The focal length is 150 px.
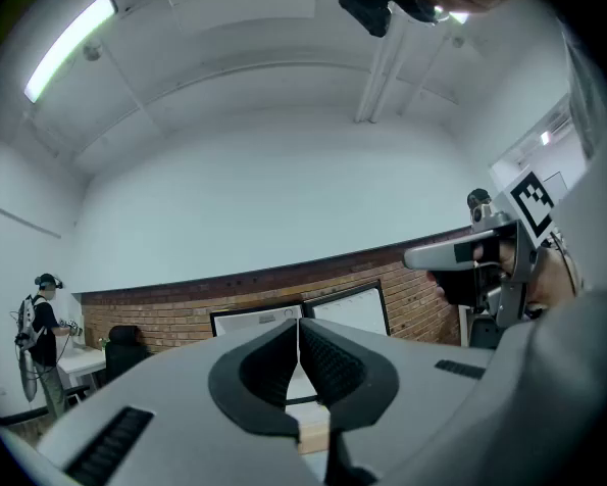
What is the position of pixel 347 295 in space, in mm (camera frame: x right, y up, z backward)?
(186, -221, -620)

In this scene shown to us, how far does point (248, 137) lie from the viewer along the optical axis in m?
1.16

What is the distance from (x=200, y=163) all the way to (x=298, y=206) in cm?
92.9

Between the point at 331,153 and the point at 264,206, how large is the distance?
2.350ft

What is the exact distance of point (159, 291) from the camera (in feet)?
3.00

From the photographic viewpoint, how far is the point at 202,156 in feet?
3.54

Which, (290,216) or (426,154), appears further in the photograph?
(426,154)

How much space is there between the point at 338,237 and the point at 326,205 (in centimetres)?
23.4

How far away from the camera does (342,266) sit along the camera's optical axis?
3.520 feet

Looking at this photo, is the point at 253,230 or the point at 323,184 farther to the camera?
the point at 323,184

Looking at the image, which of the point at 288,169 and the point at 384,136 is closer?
the point at 288,169

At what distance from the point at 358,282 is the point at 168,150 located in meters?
2.11

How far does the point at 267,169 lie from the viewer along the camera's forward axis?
3.536ft

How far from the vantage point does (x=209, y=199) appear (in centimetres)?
98.4

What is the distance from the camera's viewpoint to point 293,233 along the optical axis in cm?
96.9

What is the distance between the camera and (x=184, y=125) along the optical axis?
1.16 m

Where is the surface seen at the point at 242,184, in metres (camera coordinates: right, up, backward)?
(-0.441, 0.429, -1.032)

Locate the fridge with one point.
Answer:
(261,320)
